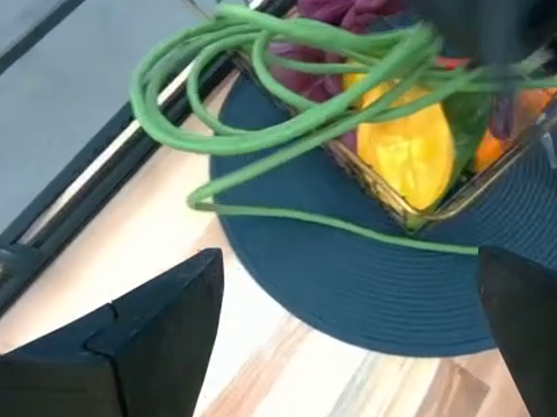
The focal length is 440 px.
### Going 30cm along the direction the fingers point: short of the yellow lemon at pixel (x=405, y=146) still?
no

### need to line the fingers up with the yellow lemon at pixel (x=405, y=146), which way, left or right?
right

